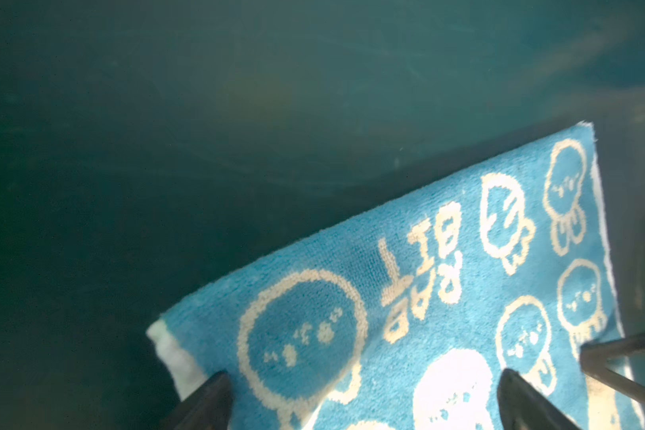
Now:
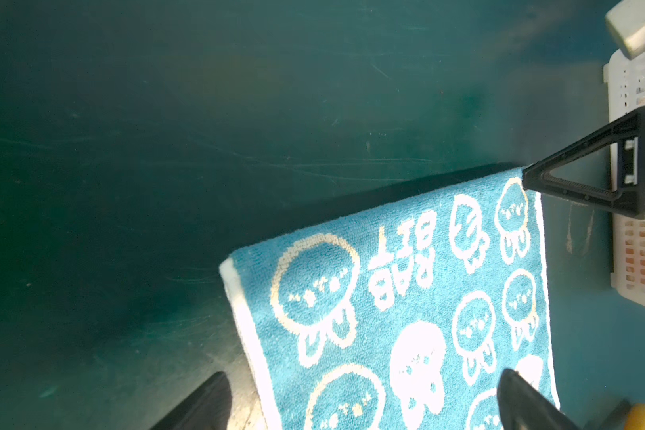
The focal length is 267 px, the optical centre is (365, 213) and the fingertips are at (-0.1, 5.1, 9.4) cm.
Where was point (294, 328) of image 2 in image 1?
[274, 397]
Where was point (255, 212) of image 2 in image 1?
[242, 240]
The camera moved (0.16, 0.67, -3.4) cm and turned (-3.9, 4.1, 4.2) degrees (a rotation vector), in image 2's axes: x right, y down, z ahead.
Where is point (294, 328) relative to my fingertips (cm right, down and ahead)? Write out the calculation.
In image 1: (274, 397)
Lens distortion: small
Corrected for the turn = (274, 397) rotated by (3.9, -4.1, -4.2) degrees = (270, 382)
Shift in y = 382 - 328 = 54 px
Pixels from centre = 382 - 213 = 169 px
Depth = (focal length * move down - pixels from centre * move ahead) / shift = (267 * 0.67 - 169 * (-3.4)) / 54 = (178.89 - (-574.6)) / 54 = 753.49 / 54 = 14.0 cm
Right of the camera ≈ -3.7 cm
Down from the camera ≈ 5.6 cm
Offset = (right, down, depth) - fingertips = (-3.7, 5.6, 14.0) - (-0.1, 5.1, 9.4) = (-3.6, 0.5, 4.6) cm
Between the fingers? no
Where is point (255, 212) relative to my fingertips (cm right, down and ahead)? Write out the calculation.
In image 1: (242, 240)
Lens distortion: small
Corrected for the turn = (242, 240) rotated by (3.9, -4.1, -4.2) degrees = (221, 232)
Shift in x = 221 - 255 = -34 px
Pixels from centre = 221 - 365 = -144 px
Depth = (focal length * move right - pixels from centre * move ahead) / shift = (267 * 0.16 - (-144) * (-3.4)) / (-34) = (42.72 - 489.6) / (-34) = -446.88 / (-34) = 13.1 cm
Right of the camera = (x - centre x) * depth / focal length = (255 - 365) * 13.1 / 267 = -5.4 cm
Down from the camera = (y - centre y) * depth / focal length = (212 - 213) * 13.1 / 267 = 0.0 cm
Offset = (right, down, depth) - fingertips = (-5.4, 0.0, 13.1) - (-0.1, 5.1, 9.4) = (-5.3, -5.1, 3.7) cm
Between the fingers? no
